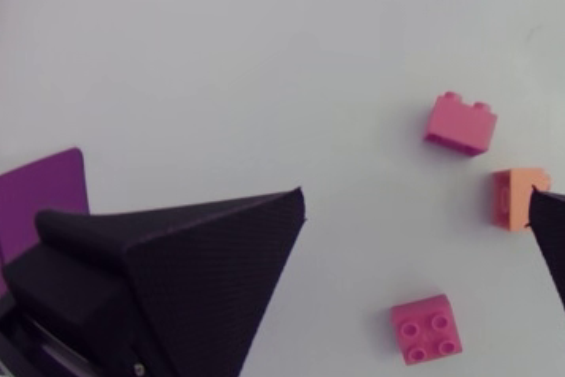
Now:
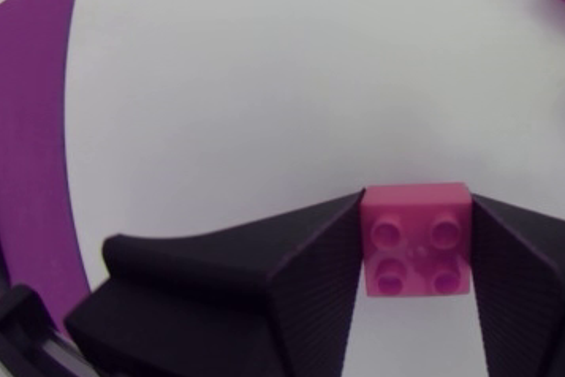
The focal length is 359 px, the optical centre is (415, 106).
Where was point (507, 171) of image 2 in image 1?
[418, 268]
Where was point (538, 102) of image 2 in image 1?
[430, 219]
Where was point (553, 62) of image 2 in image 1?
[435, 190]
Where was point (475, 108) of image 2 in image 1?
[387, 233]
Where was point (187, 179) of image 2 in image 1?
hidden
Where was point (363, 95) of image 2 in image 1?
[314, 238]
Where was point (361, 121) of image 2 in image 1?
[317, 253]
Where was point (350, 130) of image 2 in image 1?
[311, 260]
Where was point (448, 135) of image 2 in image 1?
[374, 253]
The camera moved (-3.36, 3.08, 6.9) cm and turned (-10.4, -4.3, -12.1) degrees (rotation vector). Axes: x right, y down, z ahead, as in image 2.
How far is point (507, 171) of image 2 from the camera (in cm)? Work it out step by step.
Match in image 1: (418, 268)
Lens distortion: too large to triangulate
Depth by eye ≈ 13.0 cm
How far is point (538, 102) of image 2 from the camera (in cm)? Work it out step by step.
Match in image 1: (430, 219)
Lens distortion: small
Corrected for the turn = (430, 219) rotated by (10.4, 4.3, 12.1) degrees = (439, 155)
Parallax in x = 439 - 538 = -99 px
Pixels from centre = 439 - 415 = 24 px
Depth = (focal length * move right - pixels from centre * move ahead) / parallax = (359 * (-3.36) - 24 * 6.9) / (-99) = (-1206.24 - 165.6) / (-99) = -1371.84 / (-99) = 13.9 cm
